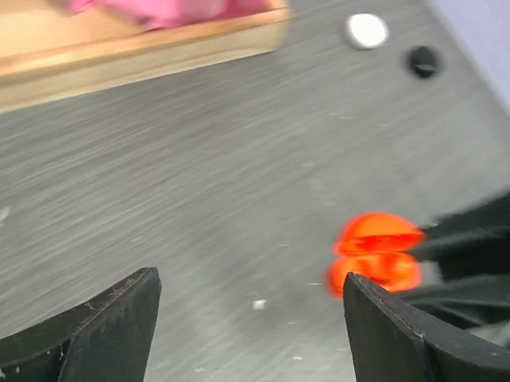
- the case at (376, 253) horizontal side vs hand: right
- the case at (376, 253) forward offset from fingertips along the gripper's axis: 0.05 m
